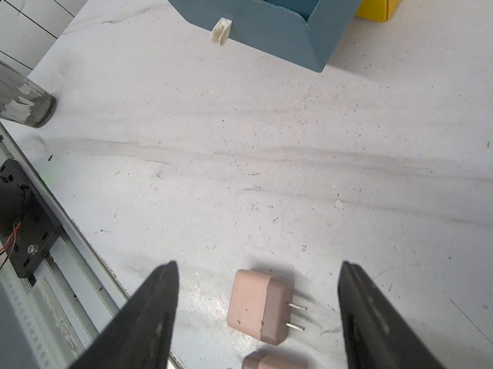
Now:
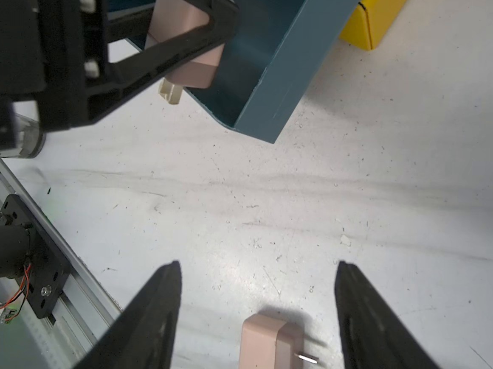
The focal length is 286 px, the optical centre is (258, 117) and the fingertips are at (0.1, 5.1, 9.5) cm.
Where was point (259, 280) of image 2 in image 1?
[254, 240]
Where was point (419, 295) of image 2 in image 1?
[404, 252]
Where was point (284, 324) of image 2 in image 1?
[276, 276]
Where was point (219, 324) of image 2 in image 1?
[210, 282]
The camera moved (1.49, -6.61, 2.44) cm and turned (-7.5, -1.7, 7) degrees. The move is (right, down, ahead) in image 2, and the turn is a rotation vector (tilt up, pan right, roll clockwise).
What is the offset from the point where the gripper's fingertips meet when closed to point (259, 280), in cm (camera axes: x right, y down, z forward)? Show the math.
In image 1: (254, 240)
Lens distortion: small
Without the rotation = (254, 240) rotated by (7.5, 1.7, -7) degrees = (275, 197)
Shift in y = 197 − 280 = -83 px
Pixels from centre = 197 − 117 = 80 px
Depth = (focal length × move down − pixels from centre × move ahead) / shift = (286 × (-6.61) − 80 × 2.44) / (-83) = (-1890.46 − 195.2) / (-83) = -2085.66 / (-83) = 25.1 cm
Right of the camera ≈ 0.1 cm
Down from the camera ≈ 13.4 cm
From the fingertips = (right, down, depth) − fingertips = (0.1, 13.4, 25.1) − (0.1, 5.1, 9.5) = (0.0, 8.3, 15.6) cm
Is that point where the fingertips would close? no
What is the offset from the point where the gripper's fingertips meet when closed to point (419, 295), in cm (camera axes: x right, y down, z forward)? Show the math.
In image 1: (404, 252)
Lens distortion: small
Without the rotation = (404, 252) rotated by (7.5, 1.7, -7) degrees = (420, 192)
Shift in y = 192 − 295 = -103 px
Pixels from centre = 192 − 117 = 75 px
Depth = (focal length × move down − pixels from centre × move ahead) / shift = (286 × (-6.61) − 75 × 2.44) / (-103) = (-1890.46 − 183) / (-103) = -2073.46 / (-103) = 20.1 cm
Right of the camera ≈ 11.4 cm
Down from the camera ≈ 11.7 cm
From the fingertips = (right, down, depth) − fingertips = (11.4, 11.7, 20.1) − (0.1, 5.1, 9.5) = (11.3, 6.6, 10.6) cm
Is that point where the fingertips would close? no
